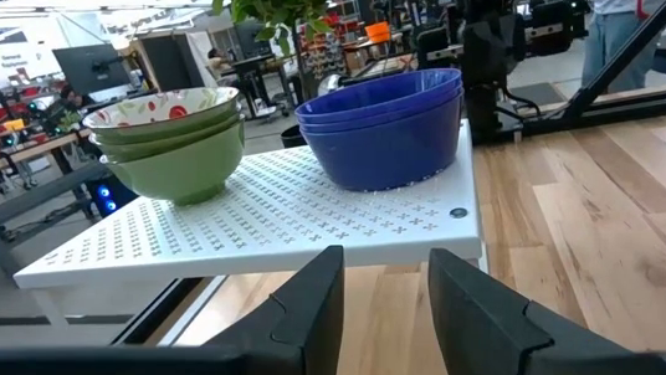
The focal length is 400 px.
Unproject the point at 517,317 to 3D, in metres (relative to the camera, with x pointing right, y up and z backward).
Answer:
(0.031, -0.022, -0.066)

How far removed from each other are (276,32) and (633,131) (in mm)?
589

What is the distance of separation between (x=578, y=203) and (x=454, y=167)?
0.266 metres

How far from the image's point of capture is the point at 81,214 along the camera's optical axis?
317.7cm

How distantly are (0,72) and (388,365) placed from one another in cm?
444.5

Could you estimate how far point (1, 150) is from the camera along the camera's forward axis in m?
2.215

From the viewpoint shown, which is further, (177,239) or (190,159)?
(190,159)

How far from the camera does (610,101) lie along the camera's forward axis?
0.672 metres

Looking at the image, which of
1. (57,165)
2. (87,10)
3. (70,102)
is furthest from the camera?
(87,10)

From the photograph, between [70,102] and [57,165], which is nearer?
[57,165]

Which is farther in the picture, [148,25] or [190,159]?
[148,25]

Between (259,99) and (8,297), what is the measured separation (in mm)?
2616

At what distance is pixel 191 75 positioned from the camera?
4134 mm

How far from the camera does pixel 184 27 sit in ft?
13.532

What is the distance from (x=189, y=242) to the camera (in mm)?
264

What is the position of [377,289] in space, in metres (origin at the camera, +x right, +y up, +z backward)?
(0.044, -0.101, -0.394)

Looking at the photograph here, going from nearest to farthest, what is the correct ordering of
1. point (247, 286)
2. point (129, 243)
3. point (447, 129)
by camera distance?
point (447, 129) < point (129, 243) < point (247, 286)

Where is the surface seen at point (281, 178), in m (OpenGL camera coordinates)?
(-0.043, 0.008, -0.347)

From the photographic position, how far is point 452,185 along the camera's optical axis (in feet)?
0.796

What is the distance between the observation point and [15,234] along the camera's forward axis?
2.888 meters

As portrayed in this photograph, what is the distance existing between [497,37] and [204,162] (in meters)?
0.366

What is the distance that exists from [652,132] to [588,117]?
0.100 meters

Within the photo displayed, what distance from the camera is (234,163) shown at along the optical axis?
0.353 metres
